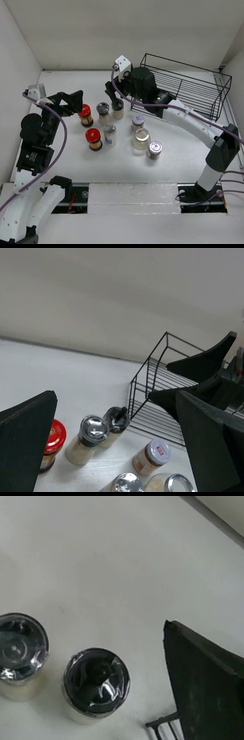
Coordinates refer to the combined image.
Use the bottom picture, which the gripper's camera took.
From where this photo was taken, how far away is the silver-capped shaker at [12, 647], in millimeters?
Somewhere near 305 mm.

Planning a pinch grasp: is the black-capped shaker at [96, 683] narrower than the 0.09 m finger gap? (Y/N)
Y

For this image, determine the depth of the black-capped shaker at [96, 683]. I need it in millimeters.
Roughly 317 mm from the viewpoint.

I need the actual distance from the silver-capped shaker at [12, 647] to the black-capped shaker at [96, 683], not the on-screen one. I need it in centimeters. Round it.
Approximately 8 cm.

